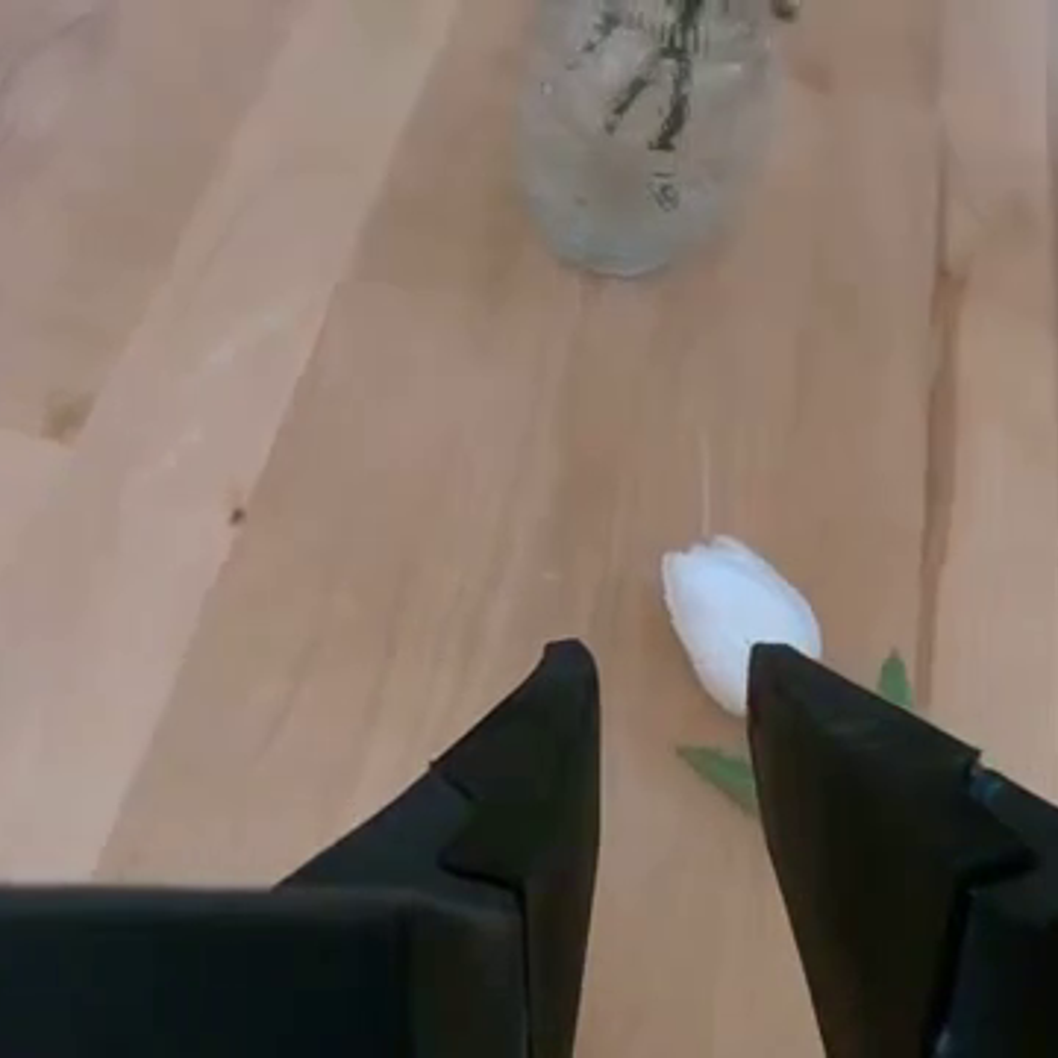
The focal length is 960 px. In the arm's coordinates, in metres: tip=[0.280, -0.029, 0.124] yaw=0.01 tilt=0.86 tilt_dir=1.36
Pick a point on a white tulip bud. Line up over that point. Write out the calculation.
White tulip bud: pixel (736, 603)
Where the gripper would land: (486, 874)
Gap right in the picture ~ 0.054 m
Gap up in the picture ~ 0.061 m
Picture right, in the arm's axes = (cos(yaw), sin(yaw)) = (cos(0.01), sin(0.01)) = (1.000, 0.010)
Picture up, in the arm's axes = (-sin(yaw), cos(yaw)) = (-0.010, 1.000)
Move = gap right * picture right + gap up * picture up = 0.054 * (1.000, 0.010) + 0.061 * (-0.010, 1.000) = (0.053, 0.062) m
Target = tip + move = (0.280, -0.029) + (0.053, 0.062) = (0.333, 0.033) m
Length of the move = sqrt(0.053**2 + 0.062**2) = 0.082 m
Lined up to begin with (within 0.02 m)? 0.082 >= 0.02, so no
